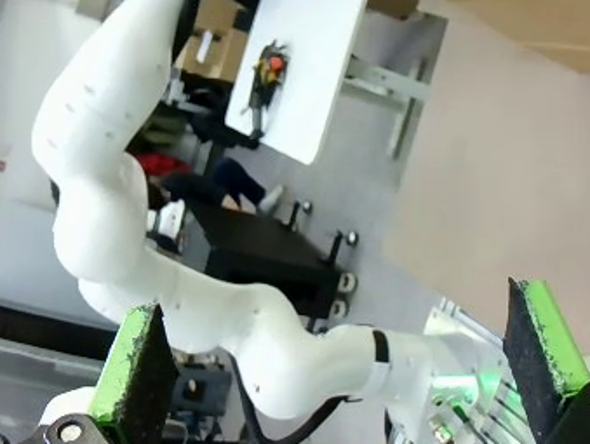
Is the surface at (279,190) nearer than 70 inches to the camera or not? no
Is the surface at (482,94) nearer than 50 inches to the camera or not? yes
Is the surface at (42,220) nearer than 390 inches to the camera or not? yes
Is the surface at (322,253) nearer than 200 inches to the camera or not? yes
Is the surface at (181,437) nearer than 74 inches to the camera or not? no
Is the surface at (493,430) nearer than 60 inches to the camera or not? yes
